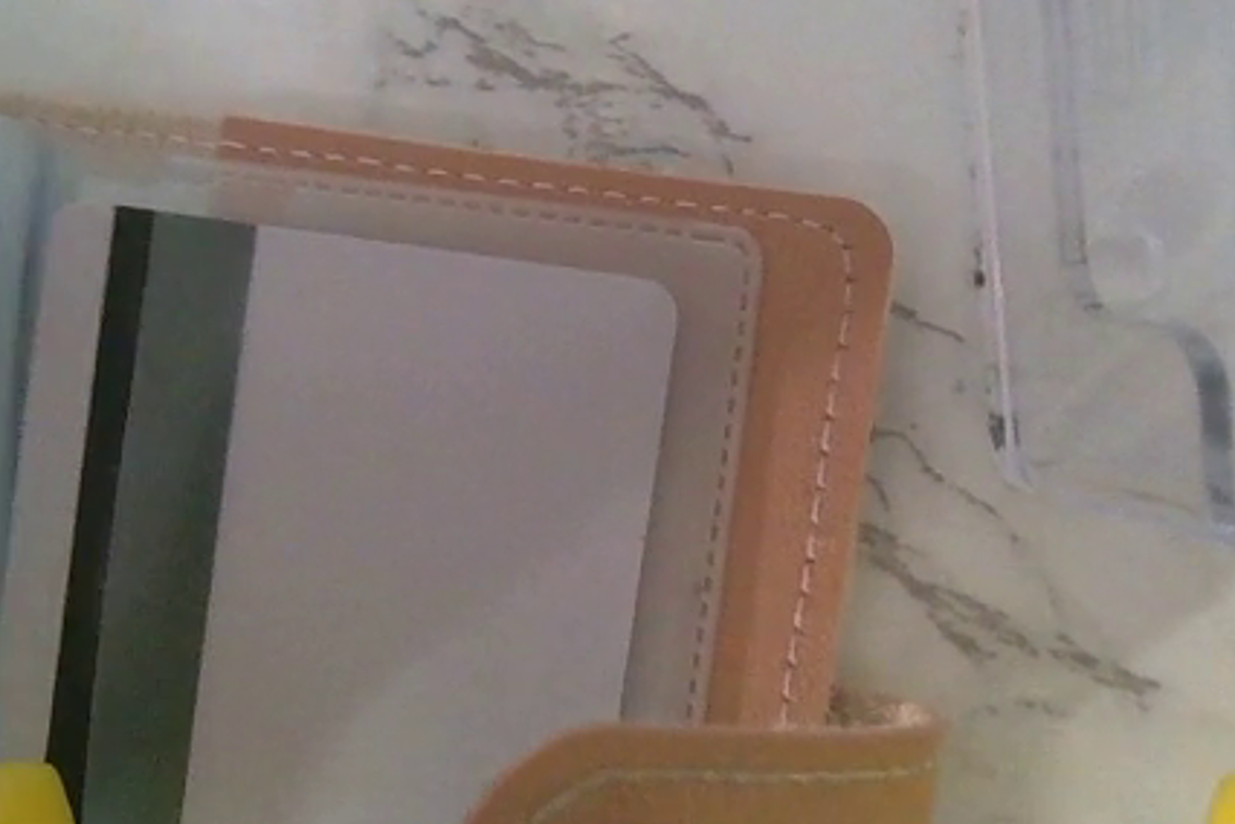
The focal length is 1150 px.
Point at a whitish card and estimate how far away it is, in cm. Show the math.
Location: (430, 526)
Endpoints: (23, 631), (619, 704)
Size in pixels = √((619 − 23)² + (704 − 631)²) = 600 px
Real size ≈ 4.8 cm
Depth = focal length × real size ÷ size in pixels = 1150 × 4.8 ÷ 600 = 9.2 cm
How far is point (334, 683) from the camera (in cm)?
9.2
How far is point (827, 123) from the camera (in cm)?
10.0
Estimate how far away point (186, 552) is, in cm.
9.1
